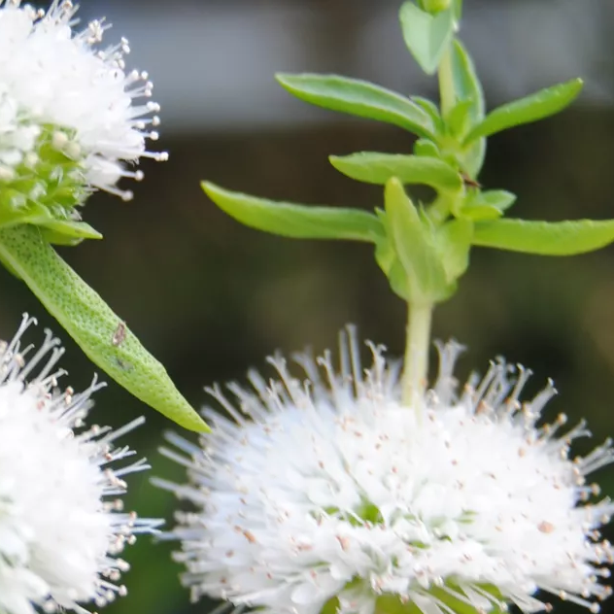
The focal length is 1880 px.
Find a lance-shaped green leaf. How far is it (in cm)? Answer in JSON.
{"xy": [91, 322], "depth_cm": 9.0}
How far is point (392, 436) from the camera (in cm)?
9.4
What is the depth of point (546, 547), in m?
0.093
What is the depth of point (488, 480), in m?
0.094
